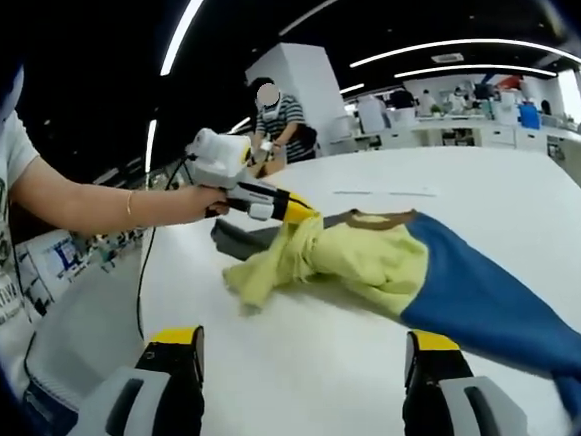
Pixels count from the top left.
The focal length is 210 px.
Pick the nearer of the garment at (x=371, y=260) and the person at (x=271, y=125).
The garment.
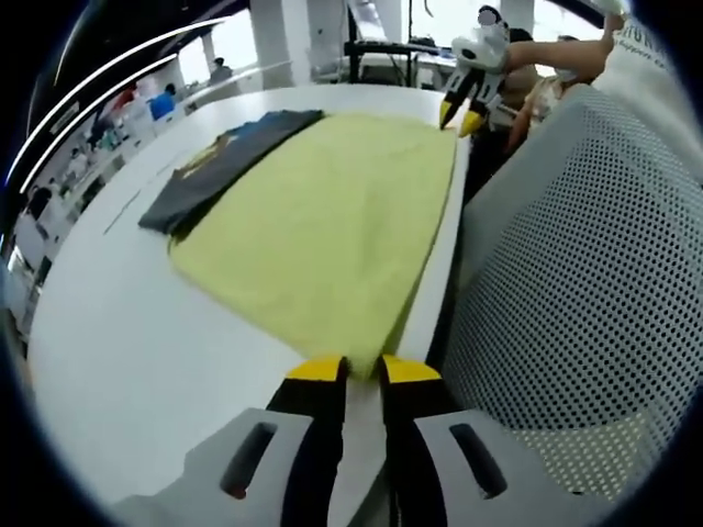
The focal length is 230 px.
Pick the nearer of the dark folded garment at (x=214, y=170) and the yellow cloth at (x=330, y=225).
The yellow cloth.
